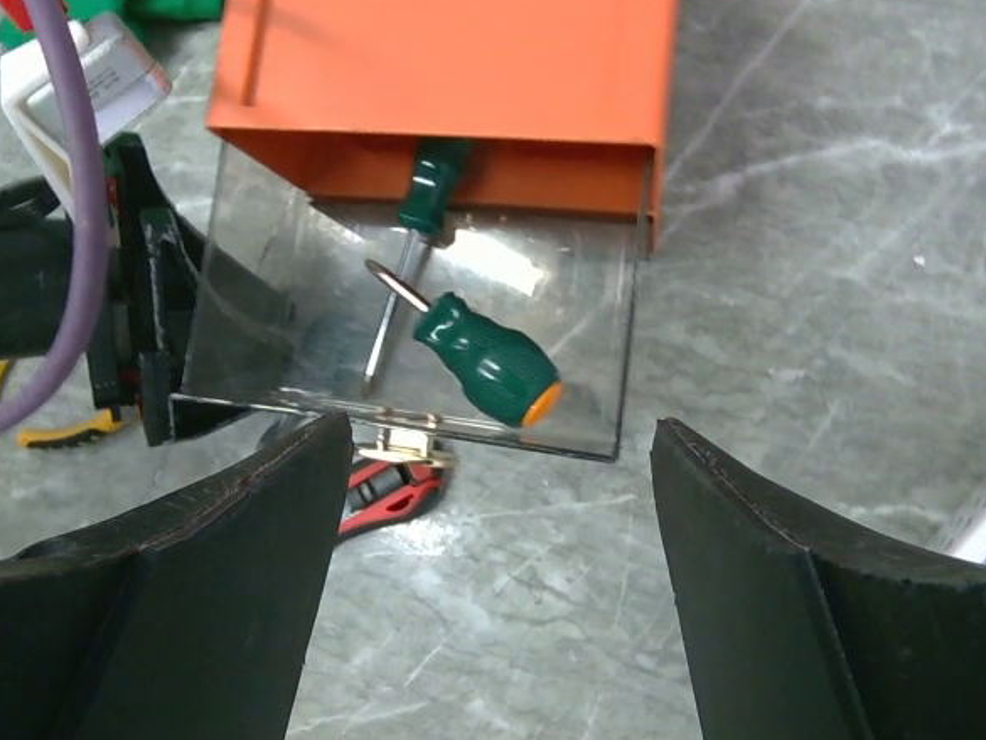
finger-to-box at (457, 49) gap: 14.3 centimeters.
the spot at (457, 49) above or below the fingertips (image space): Above.
